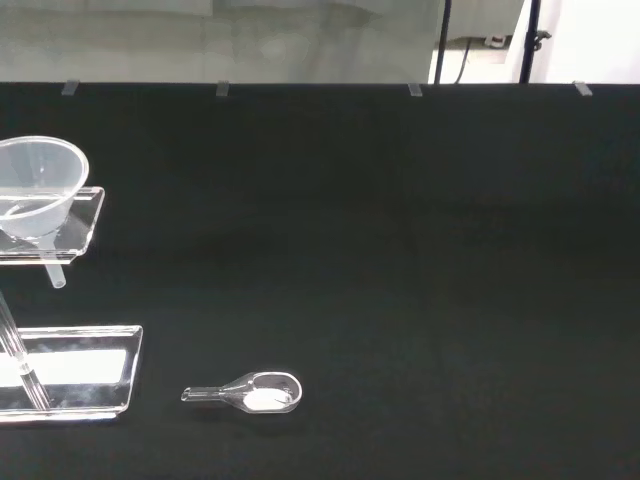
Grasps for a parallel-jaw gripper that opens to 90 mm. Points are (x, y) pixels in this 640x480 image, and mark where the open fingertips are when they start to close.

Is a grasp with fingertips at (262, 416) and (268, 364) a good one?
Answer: Yes

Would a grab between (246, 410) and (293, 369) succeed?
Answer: No

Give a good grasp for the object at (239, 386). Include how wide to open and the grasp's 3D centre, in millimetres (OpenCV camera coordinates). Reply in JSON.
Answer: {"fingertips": [[260, 419], [269, 364]], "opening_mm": 59, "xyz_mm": [-52, 137, 558]}

